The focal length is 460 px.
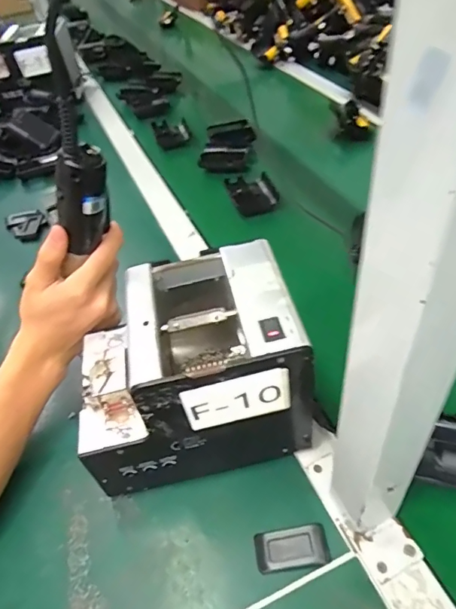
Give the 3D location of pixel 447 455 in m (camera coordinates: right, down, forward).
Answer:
(0.183, 0.126, 0.380)

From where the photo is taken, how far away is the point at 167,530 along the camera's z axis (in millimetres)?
372

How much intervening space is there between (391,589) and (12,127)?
90.9 centimetres

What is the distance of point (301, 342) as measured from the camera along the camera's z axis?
0.306 m

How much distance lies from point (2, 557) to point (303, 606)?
24.2cm

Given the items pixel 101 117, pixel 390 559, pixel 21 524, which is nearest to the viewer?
pixel 390 559

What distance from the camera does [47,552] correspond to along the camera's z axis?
366 millimetres

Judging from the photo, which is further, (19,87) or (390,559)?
(19,87)

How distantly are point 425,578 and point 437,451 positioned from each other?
0.097 meters

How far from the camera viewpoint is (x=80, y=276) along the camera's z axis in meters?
0.401

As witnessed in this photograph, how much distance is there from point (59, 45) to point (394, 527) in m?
1.044

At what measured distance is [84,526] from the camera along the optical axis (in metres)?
0.377

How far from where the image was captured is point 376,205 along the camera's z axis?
175mm

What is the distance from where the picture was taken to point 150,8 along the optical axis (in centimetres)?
170.3

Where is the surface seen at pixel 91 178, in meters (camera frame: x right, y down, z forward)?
(-0.109, -0.101, 0.364)

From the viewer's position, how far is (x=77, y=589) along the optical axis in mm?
346

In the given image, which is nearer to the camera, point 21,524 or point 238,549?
point 238,549

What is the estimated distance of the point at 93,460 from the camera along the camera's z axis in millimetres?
347

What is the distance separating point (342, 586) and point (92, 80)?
1149 mm

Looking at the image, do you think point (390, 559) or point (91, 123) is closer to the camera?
point (390, 559)

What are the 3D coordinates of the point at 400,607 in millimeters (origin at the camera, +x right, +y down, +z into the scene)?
(121, 212, 320)

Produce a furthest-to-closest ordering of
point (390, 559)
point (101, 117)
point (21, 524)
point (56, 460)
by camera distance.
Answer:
1. point (101, 117)
2. point (56, 460)
3. point (21, 524)
4. point (390, 559)

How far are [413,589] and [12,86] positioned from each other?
3.602 feet
